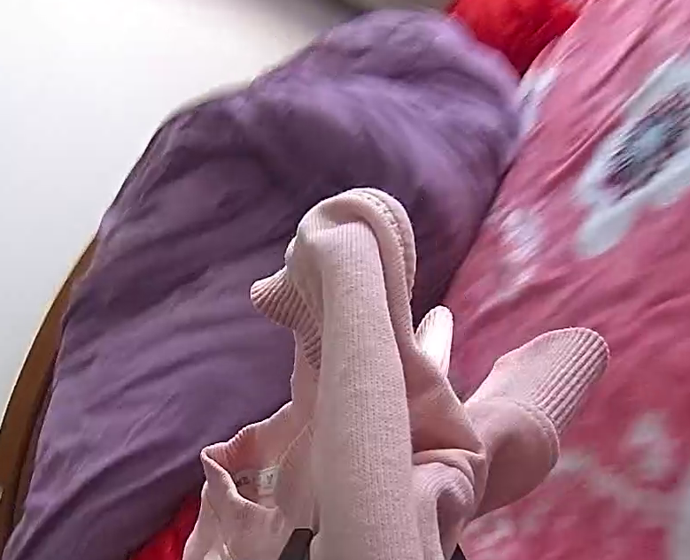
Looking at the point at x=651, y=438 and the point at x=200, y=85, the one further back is the point at x=200, y=85.
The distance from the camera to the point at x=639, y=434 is 33.7 centimetres.
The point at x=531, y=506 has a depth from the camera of 40.2 centimetres.
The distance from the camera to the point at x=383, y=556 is 9.5 centimetres.
